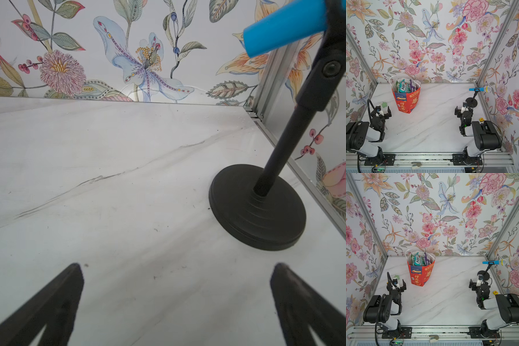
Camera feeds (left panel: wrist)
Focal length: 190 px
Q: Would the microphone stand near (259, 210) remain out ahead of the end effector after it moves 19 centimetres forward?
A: No
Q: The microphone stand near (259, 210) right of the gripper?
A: Yes
